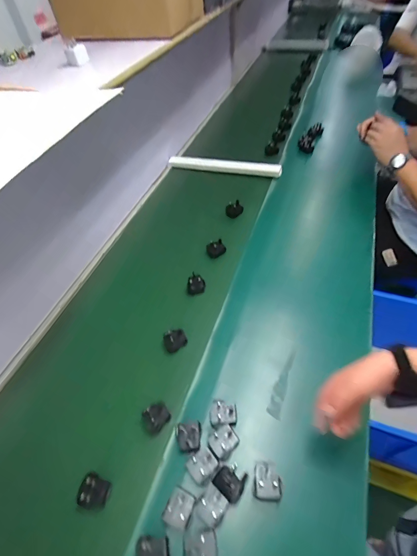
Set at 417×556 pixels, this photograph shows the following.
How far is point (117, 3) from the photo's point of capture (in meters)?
0.724

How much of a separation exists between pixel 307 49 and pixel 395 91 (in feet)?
2.100

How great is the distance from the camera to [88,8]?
2.469 feet

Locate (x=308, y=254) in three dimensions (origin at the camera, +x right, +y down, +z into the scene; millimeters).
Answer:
(367, -84, 1096)

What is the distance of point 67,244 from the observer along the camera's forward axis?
1.338 m

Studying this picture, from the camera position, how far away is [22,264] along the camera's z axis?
4.227 feet

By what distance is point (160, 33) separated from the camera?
29.63 inches

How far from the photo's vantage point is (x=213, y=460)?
20.26 inches

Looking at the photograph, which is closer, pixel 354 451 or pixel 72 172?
pixel 354 451

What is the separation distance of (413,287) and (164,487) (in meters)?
1.096

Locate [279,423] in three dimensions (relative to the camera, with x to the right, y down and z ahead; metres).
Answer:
(0.134, 0.277, 0.570)

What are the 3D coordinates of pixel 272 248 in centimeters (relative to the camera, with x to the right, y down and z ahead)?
(23.4, -10.6, 109.8)

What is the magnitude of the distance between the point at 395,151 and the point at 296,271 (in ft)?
1.618

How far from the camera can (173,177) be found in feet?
3.655

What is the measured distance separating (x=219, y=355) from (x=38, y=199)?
3.481 feet

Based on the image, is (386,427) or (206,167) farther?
(206,167)

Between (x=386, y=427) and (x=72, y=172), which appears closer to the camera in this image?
(x=386, y=427)

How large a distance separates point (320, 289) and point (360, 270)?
0.486 feet

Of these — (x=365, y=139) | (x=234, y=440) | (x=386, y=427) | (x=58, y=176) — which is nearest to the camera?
(x=234, y=440)

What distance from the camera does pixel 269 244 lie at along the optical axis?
3.582 ft

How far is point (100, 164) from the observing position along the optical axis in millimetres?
1229

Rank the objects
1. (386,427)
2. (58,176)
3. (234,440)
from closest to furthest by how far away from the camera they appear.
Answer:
1. (234,440)
2. (386,427)
3. (58,176)

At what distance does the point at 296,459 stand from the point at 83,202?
1211 mm
